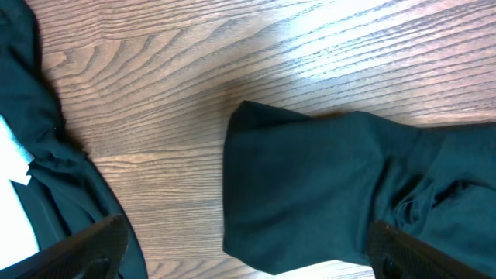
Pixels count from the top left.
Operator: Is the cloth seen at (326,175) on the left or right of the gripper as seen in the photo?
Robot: Right, I think.
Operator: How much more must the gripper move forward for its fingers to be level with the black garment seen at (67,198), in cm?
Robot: 16.7 cm along the approach axis.
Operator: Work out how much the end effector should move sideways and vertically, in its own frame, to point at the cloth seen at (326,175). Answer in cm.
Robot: Aligning the claw with the cloth seen at (326,175) in the tool frame takes 8.3 cm to the right and 8.0 cm down.
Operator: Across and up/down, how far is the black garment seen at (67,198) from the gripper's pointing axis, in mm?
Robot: It's 217 mm to the left and 123 mm down in the gripper's frame.
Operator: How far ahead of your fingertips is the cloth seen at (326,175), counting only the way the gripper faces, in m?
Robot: Something like 0.154 m.
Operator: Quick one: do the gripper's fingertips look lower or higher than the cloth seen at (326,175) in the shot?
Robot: The gripper's fingertips are lower in the shot.
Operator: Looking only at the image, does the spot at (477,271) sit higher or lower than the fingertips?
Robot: The spot at (477,271) is lower in the image.
